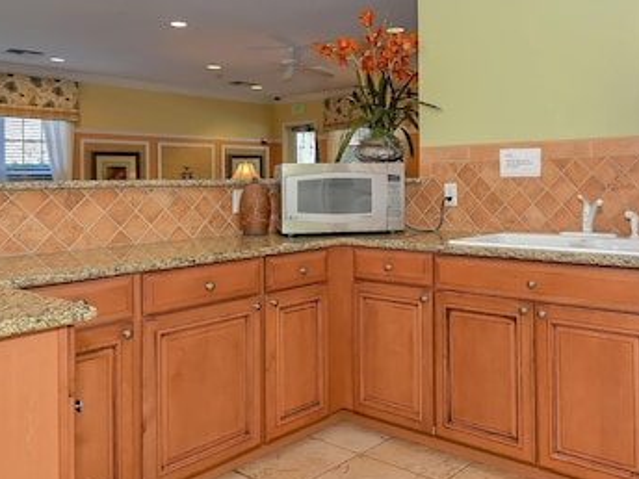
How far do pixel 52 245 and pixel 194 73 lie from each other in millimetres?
6310

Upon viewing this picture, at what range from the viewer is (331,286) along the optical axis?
2.73 m

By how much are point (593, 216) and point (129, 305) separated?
1.75m

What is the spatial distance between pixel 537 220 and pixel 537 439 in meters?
0.98

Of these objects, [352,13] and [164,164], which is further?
[164,164]

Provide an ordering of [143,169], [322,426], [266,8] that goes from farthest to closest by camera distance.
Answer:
[143,169], [266,8], [322,426]

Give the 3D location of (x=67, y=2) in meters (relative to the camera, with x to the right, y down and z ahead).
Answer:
(-1.91, -1.81, 5.22)

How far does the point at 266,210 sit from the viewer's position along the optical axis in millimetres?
2897

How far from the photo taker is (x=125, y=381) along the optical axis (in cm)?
206

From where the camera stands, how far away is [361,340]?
2.70 m

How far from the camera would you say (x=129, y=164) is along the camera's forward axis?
9142mm

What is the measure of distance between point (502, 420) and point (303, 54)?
5.49 m

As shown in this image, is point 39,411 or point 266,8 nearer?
point 39,411

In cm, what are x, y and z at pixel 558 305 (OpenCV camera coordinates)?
(80, 22, 208)

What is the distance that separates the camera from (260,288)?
2438mm

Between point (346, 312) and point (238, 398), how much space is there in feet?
1.95

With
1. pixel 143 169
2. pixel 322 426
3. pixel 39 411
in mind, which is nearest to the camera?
pixel 39 411

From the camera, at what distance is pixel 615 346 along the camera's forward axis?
1953 millimetres

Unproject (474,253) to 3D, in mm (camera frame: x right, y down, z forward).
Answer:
(566, 51, 2297)

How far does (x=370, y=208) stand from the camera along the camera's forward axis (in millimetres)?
2833

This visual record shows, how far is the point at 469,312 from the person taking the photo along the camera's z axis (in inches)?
91.9

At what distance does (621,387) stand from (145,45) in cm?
599
